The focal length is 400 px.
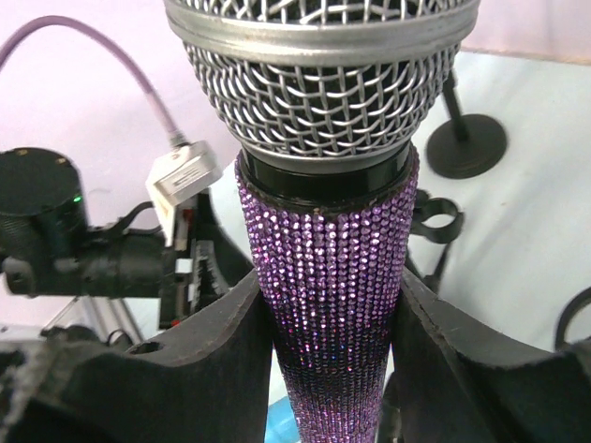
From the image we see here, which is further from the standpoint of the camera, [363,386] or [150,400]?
[363,386]

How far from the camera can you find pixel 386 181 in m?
0.08

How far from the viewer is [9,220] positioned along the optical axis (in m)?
0.25

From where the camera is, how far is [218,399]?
0.07 m

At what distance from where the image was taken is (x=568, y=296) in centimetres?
36.7

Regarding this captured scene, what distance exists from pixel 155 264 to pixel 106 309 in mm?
506

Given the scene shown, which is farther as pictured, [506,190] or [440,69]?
[506,190]

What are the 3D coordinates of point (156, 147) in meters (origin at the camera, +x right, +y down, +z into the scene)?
(-0.266, -0.143, 0.808)

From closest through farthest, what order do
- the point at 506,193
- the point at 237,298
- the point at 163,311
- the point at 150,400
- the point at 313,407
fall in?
the point at 150,400 < the point at 237,298 < the point at 313,407 < the point at 163,311 < the point at 506,193

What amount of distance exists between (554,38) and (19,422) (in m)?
0.70

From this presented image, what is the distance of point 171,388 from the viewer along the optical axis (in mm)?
53

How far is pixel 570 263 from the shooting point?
1.253ft

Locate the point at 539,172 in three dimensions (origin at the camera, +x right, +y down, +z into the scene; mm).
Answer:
(294, -59, 460)

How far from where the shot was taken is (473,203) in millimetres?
483

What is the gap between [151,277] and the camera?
12.72 inches

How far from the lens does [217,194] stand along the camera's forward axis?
2.599 ft

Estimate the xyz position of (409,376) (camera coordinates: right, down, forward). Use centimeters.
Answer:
(3.1, 4.2, 10.5)

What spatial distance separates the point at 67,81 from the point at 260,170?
0.74 meters

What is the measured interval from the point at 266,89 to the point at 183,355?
0.05 meters

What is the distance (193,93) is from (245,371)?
31.00 inches

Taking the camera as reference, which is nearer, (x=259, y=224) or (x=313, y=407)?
(x=259, y=224)

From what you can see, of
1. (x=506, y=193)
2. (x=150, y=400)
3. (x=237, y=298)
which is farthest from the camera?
(x=506, y=193)

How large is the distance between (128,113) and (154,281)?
0.53 meters
